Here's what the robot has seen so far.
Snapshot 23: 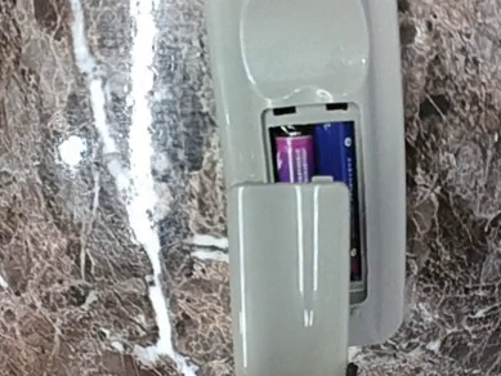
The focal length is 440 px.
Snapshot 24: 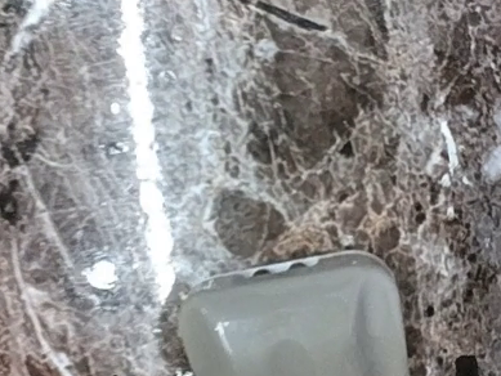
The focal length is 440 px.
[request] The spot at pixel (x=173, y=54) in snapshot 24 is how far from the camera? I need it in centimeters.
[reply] 10.0cm.
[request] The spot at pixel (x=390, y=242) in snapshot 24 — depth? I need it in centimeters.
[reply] 10.0cm.
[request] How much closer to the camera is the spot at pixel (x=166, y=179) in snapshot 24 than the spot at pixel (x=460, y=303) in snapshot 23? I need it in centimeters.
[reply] 3.5cm.
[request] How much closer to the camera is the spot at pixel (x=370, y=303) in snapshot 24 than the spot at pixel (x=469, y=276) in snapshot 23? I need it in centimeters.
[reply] 5.1cm.
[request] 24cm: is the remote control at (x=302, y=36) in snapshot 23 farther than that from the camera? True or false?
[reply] False.
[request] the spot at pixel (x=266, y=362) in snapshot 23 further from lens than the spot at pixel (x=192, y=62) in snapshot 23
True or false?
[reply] False.
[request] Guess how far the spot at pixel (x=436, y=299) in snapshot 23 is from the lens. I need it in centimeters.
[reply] 14.0cm.
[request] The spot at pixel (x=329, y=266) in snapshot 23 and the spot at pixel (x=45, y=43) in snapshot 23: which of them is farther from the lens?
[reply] The spot at pixel (x=45, y=43) in snapshot 23.
